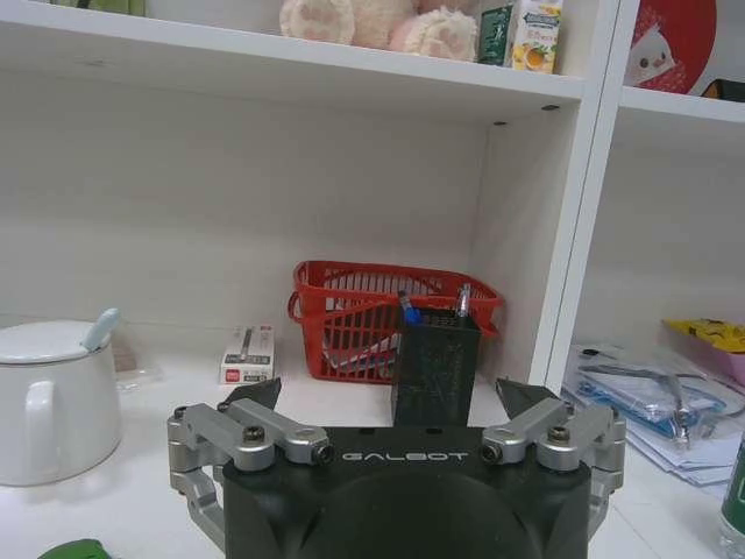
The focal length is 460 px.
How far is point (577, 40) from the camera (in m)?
0.431
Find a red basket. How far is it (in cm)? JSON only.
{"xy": [350, 311], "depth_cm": 49.3}
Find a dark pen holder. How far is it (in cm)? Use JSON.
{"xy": [438, 349], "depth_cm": 42.2}
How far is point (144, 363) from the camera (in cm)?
51.5
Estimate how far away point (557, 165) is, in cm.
45.4
